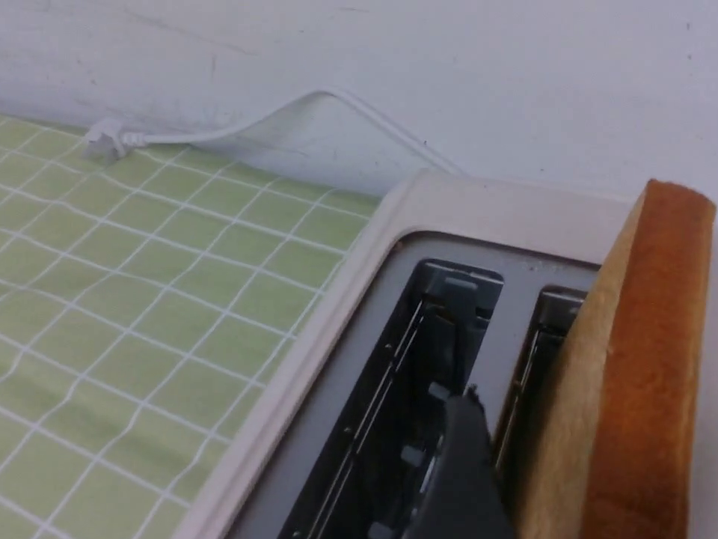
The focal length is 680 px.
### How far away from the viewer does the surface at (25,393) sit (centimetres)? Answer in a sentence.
The depth is 43.1 cm.

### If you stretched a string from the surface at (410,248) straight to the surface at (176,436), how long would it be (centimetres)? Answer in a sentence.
I'd say 21.2 cm.

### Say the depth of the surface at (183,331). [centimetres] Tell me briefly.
Somewhere near 45.8 cm.

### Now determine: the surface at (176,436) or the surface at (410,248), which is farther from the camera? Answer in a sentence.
The farther one is the surface at (176,436).

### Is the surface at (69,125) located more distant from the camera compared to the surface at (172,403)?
yes

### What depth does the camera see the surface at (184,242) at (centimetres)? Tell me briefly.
Around 52.9 cm.

